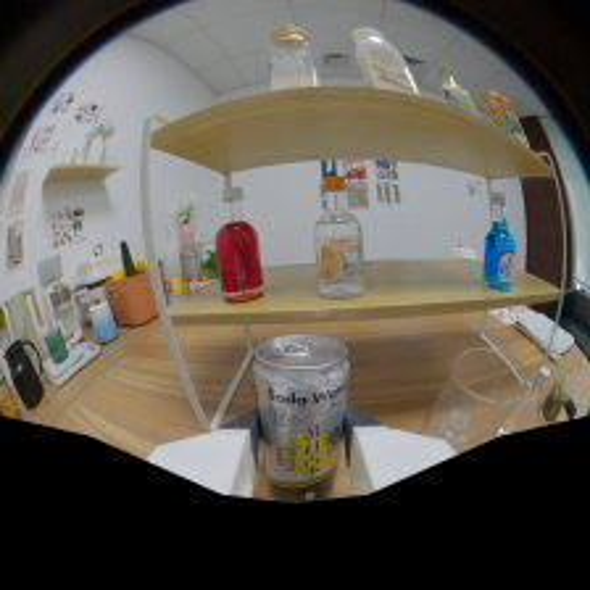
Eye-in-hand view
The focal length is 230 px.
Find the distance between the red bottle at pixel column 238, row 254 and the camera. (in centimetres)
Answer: About 18.1 cm.
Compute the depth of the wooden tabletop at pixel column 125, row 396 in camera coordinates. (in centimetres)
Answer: It's roughly 27.6 cm from the lens.
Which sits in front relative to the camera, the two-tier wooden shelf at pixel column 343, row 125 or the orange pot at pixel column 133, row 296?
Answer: Going with the two-tier wooden shelf.
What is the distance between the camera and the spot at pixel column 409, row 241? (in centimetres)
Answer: Its depth is about 184.5 cm.
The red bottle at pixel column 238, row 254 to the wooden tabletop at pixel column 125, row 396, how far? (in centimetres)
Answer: It comes to 32.6 cm.
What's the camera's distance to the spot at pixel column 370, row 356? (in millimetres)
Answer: About 368 mm.
